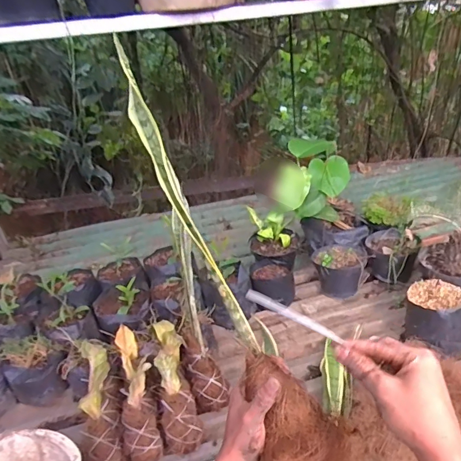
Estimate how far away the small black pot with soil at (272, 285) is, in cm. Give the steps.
Edge pixels: (250, 268), (295, 290)
True size ≈ 15.6 cm
Size in pixels = √((295 - 250)² + (290 - 268)²) = 50 px
Focal length ≈ 440 px
Depth = focal length × true size / size in pixels = 440 × 15.6 / 50 = 137.3 cm
